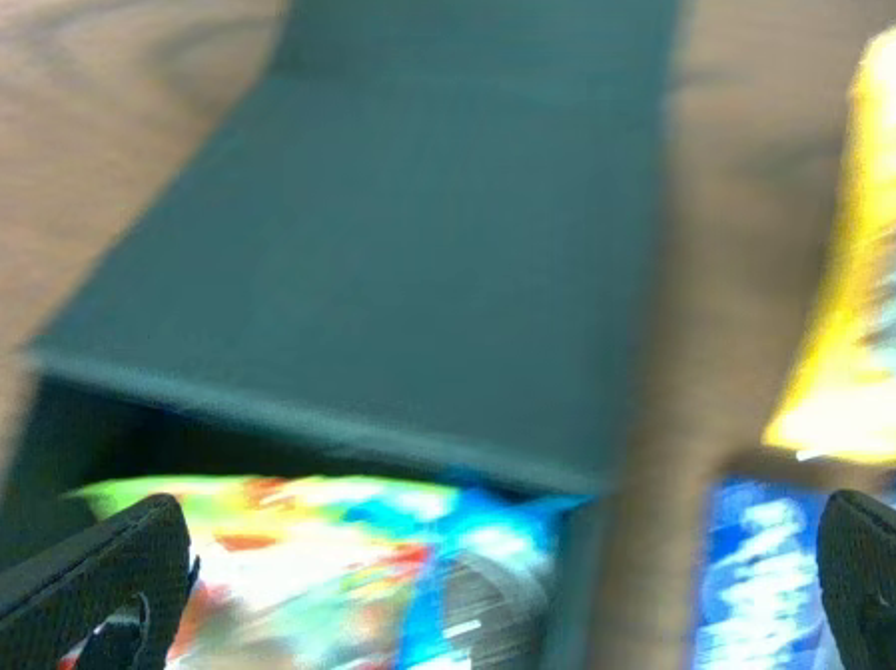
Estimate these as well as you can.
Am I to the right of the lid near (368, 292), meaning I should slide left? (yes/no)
yes

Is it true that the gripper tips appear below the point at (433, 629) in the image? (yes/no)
no

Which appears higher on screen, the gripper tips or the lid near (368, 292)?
the lid near (368, 292)

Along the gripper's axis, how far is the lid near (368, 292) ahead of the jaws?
approximately 5.3 inches

